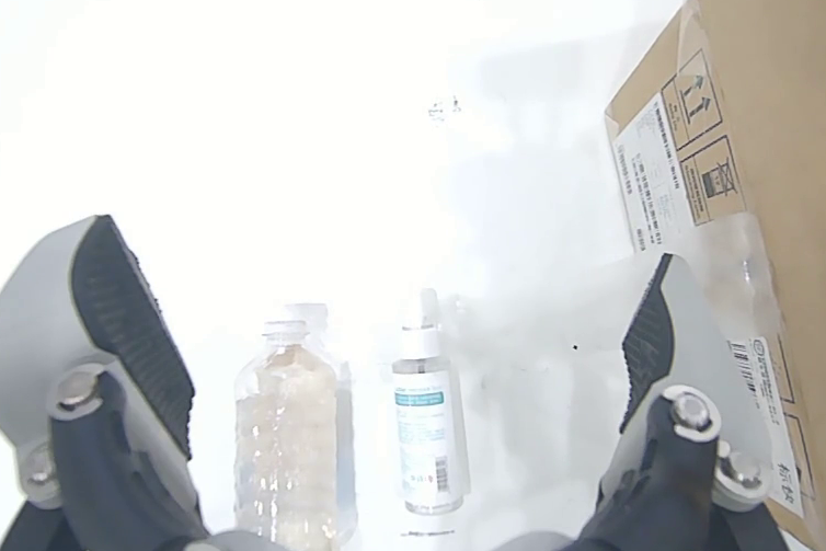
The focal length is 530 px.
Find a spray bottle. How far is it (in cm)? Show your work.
Location: (428, 416)
Opposite edges: (419, 295), (437, 517)
Span in pixels = √((437 - 419)² + (517 - 295)²) = 223 px
Actual span ≈ 13.9 cm
Depth = focal length × actual span / span in pixels = 530 × 13.9 / 223 = 33.0 cm
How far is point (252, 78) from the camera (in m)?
0.40
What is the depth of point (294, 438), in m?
0.37
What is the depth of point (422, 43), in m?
0.39
